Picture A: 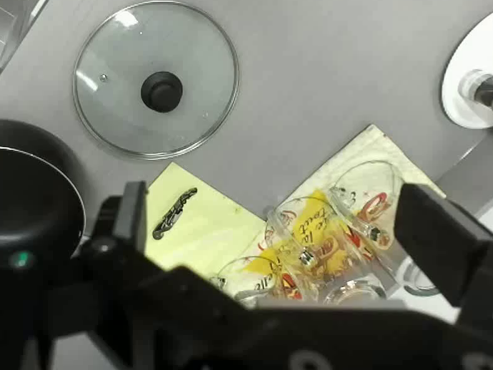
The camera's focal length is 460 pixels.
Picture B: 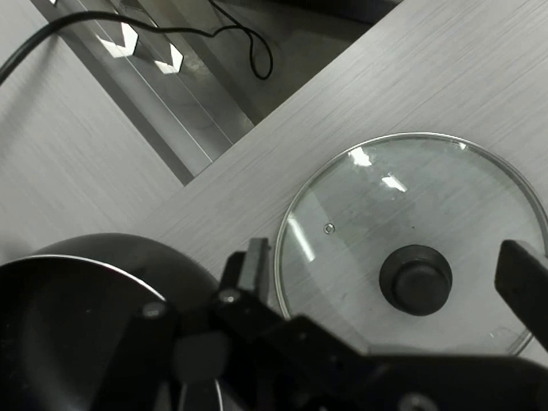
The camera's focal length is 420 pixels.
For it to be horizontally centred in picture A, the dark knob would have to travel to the right.
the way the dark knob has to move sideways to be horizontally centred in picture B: left.
